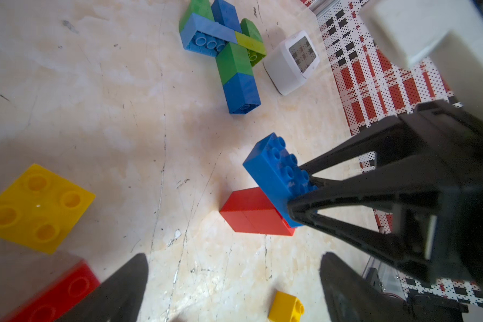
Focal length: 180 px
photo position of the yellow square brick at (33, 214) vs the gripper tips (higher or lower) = higher
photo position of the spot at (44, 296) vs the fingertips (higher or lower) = lower
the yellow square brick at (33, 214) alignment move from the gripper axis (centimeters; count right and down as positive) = (-9.7, -2.7)
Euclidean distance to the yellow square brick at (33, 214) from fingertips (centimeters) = 10.0
